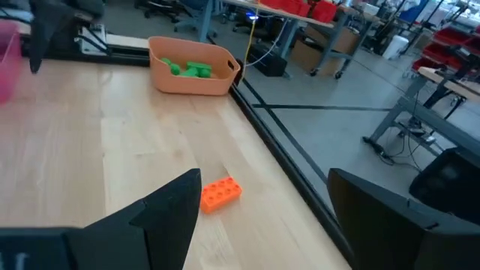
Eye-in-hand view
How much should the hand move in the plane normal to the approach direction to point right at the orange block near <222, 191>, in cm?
3.9 to the left, then 14.3 down
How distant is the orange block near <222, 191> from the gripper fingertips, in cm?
25.3
